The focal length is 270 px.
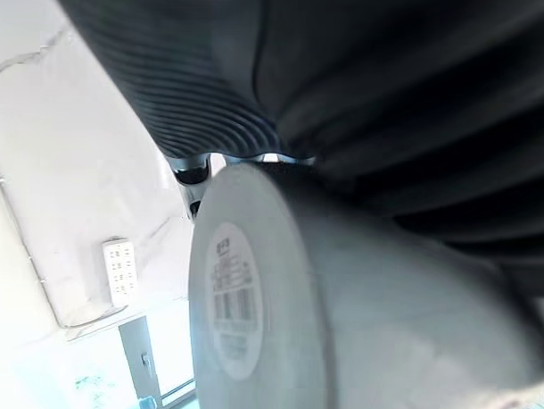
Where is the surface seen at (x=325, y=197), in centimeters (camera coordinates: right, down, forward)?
(1.3, -0.2, 6.4)

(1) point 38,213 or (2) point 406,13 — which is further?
(1) point 38,213

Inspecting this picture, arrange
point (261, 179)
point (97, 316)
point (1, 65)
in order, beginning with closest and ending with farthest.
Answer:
point (261, 179) < point (1, 65) < point (97, 316)

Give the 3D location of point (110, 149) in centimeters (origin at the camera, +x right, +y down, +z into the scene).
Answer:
(-37.8, -12.8, 64.1)

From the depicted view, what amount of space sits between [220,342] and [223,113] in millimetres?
71

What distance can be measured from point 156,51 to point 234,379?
90mm

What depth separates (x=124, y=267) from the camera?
0.666 meters

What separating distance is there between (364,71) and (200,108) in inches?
1.81

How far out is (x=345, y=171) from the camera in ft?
0.203

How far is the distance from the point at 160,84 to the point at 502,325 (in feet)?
0.348

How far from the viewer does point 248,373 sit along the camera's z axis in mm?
75

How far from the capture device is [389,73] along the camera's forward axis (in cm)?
4.9

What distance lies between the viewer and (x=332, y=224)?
2.40 inches

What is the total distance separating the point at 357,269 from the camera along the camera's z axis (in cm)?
6.0

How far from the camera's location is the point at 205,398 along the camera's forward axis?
0.313 feet

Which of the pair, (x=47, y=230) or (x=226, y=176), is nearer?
(x=226, y=176)

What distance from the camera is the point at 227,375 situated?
8.4 centimetres

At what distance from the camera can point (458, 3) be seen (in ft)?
0.141

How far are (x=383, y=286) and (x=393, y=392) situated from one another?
0.073ft

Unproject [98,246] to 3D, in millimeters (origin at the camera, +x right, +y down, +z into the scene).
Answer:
(-445, 105, 699)

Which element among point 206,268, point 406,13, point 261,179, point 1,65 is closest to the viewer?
point 406,13

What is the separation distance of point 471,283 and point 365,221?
0.100 ft

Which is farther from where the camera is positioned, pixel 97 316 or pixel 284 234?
pixel 97 316
